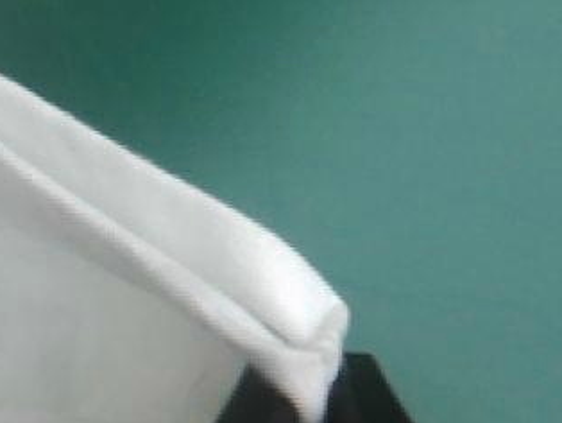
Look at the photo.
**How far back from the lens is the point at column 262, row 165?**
0.294 metres

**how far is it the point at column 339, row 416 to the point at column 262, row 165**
0.198 metres

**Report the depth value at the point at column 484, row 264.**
0.295 metres

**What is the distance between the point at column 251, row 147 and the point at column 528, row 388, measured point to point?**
0.121 metres

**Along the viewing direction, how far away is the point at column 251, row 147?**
0.294 metres

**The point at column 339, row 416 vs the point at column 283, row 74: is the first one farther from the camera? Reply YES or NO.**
NO

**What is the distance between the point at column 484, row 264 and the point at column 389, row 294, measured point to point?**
0.034 metres

